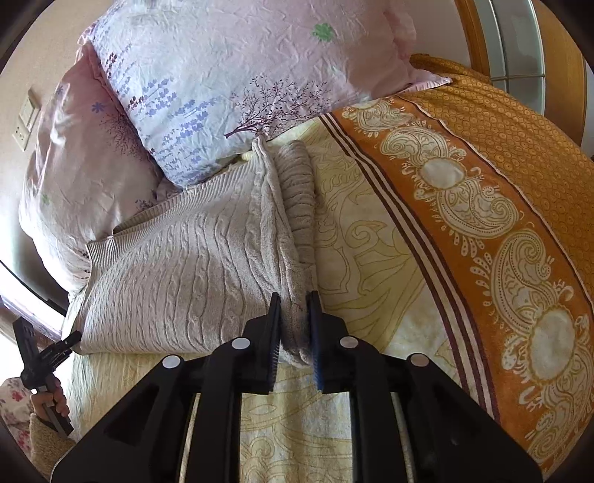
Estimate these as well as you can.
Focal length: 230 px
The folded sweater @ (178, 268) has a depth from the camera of 18 cm.
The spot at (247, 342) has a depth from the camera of 8 cm.
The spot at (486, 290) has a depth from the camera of 9 cm.
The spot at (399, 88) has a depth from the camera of 24 cm.
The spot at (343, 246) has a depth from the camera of 16 cm.
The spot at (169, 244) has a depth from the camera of 21 cm.
